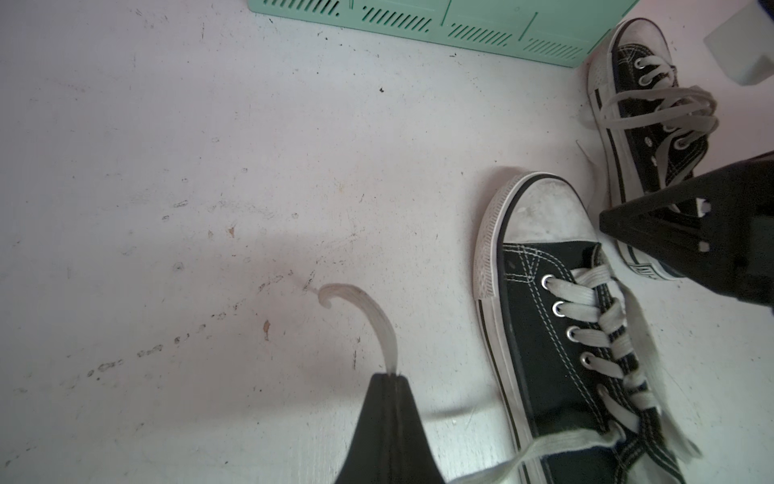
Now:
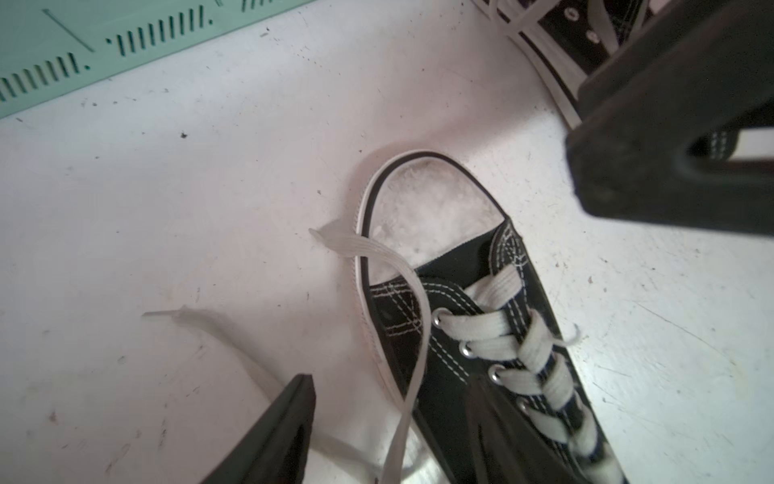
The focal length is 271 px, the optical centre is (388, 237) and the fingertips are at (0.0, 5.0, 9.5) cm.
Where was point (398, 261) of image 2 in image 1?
[533, 233]
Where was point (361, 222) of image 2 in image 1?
[509, 201]
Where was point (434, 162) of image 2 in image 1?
[567, 186]
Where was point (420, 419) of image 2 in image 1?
[513, 345]
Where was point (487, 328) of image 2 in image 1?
[583, 296]
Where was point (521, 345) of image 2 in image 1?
[602, 314]
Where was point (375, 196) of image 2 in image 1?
[525, 188]
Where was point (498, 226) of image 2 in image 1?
[598, 242]
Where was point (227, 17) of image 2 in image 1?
[437, 34]
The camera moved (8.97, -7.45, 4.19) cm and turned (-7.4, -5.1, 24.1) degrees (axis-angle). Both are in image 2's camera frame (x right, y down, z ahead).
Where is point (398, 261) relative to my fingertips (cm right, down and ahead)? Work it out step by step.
In image 1: (533, 233)
Lens distortion: small
Without the rotation = (533, 233) rotated by (7.4, 5.1, -24.1) degrees = (546, 128)
Shift in x = 546 − 398 = 148 px
Pixels from centre = 546 − 388 = 158 px
Depth = (focal length × move right − pixels from centre × move ahead) / shift = (271 × 8.97 − 158 × 4.19) / 148 = (2430.87 − 662.02) / 148 = 1768.85 / 148 = 12.0 cm
Right of the camera = (x − centre x) × depth / focal length = (398 − 388) × 12.0 / 271 = 0.4 cm
Down from the camera = (y − centre y) × depth / focal length = (261 − 237) × 12.0 / 271 = 1.1 cm
From the fingertips = (right, down, depth) − fingertips = (0.4, 1.1, 12.0) − (0.0, 5.0, 9.5) = (0.4, -3.9, 2.5) cm
Between the fingers? no
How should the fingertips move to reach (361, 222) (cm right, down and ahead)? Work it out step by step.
In image 1: (509, 201)
Lens distortion: small
Without the rotation = (509, 201) rotated by (7.4, 5.1, -24.1) degrees = (508, 107)
Shift in x = 508 − 361 = 147 px
Pixels from centre = 508 − 388 = 120 px
Depth = (focal length × move right − pixels from centre × move ahead) / shift = (271 × 8.97 − 120 × 4.19) / 147 = (2430.87 − 502.8) / 147 = 1928.07 / 147 = 13.1 cm
Right of the camera = (x − centre x) × depth / focal length = (361 − 388) × 13.1 / 271 = -1.3 cm
Down from the camera = (y − centre y) × depth / focal length = (222 − 237) × 13.1 / 271 = -0.7 cm
From the fingertips = (right, down, depth) − fingertips = (-1.3, -0.7, 13.1) − (0.0, 5.0, 9.5) = (-1.3, -5.7, 3.6) cm
Between the fingers? no
